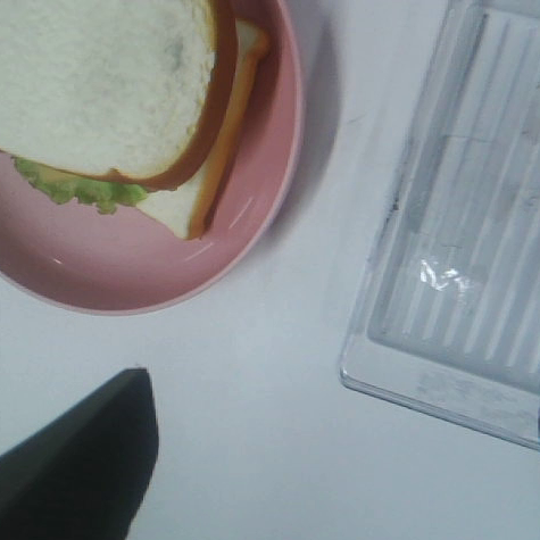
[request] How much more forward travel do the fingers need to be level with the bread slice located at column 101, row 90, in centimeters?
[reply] 15.3
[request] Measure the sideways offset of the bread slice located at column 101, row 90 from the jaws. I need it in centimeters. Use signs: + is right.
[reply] -9.7
